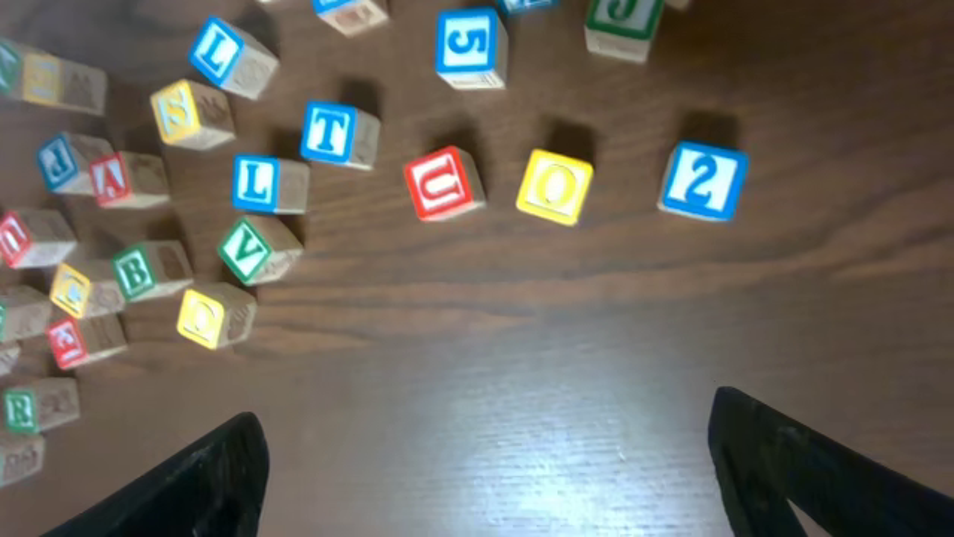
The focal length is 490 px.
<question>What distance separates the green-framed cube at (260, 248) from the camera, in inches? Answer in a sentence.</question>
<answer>That's 10.9 inches.</answer>
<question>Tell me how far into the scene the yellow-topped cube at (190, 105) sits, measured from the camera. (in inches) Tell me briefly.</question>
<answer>Roughly 11.1 inches from the viewpoint.</answer>
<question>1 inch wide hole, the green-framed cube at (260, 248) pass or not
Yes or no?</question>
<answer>No.</answer>
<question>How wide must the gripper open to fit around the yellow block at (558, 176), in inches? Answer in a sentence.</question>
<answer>My estimate is 1.2 inches.</answer>
